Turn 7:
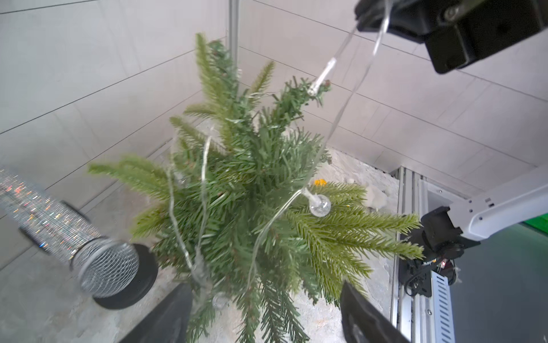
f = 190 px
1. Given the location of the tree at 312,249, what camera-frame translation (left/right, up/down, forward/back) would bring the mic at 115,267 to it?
right 19.2 cm; up 1.6 cm; back 0.0 cm
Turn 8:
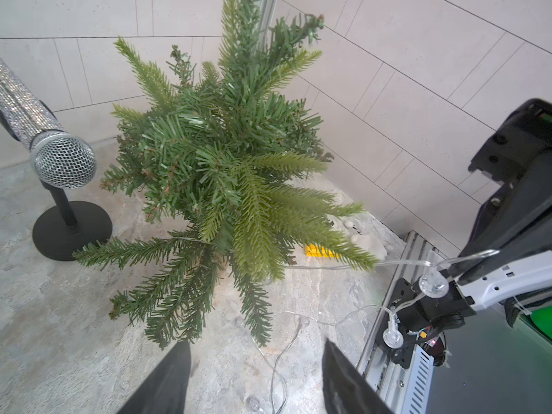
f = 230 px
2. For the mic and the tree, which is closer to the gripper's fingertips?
the tree
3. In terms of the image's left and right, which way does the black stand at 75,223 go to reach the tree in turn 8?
right
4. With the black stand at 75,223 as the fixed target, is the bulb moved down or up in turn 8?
up
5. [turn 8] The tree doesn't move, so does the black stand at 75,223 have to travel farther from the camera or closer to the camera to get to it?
closer
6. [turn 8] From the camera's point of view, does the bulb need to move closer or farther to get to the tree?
closer
